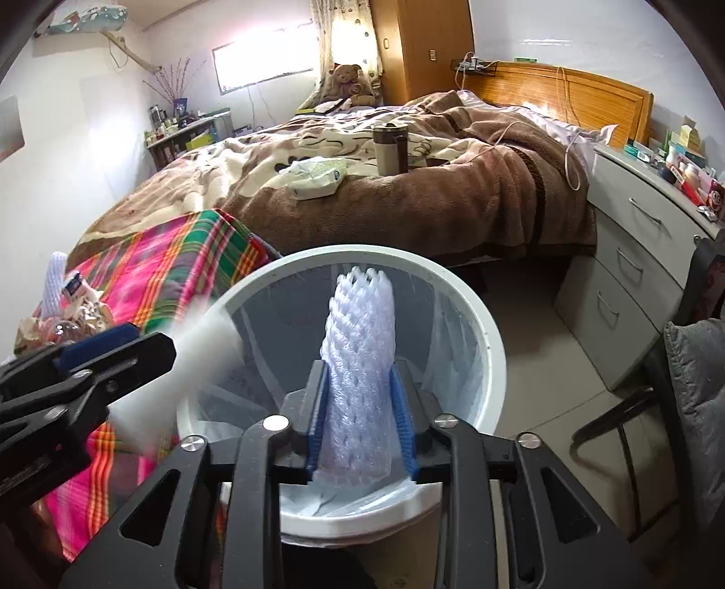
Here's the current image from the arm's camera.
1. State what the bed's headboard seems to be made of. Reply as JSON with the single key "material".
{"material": "wood"}
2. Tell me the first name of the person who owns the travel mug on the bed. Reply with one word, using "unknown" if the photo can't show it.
Unknown
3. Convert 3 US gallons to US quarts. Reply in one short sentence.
3 US gallons equals 12 US quarts.
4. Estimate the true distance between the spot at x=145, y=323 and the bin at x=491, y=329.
31.5cm
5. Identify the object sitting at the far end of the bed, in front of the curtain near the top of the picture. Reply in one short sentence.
It is a brown teddy bear.
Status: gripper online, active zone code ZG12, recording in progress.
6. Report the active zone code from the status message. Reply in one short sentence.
The active zone code is ZG12.
